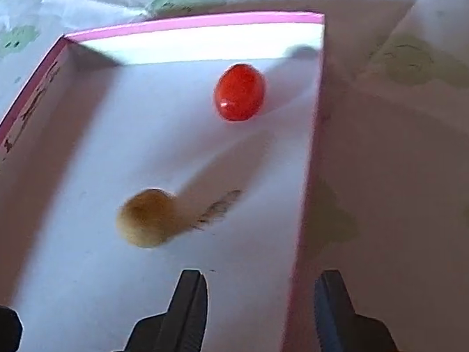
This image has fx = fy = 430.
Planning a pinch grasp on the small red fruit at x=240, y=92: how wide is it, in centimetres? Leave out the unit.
2.6
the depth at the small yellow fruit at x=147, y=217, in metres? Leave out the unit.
0.186
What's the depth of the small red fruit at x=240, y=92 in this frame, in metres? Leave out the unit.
0.216
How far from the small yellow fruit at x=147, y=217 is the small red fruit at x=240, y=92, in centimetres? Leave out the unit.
7.9
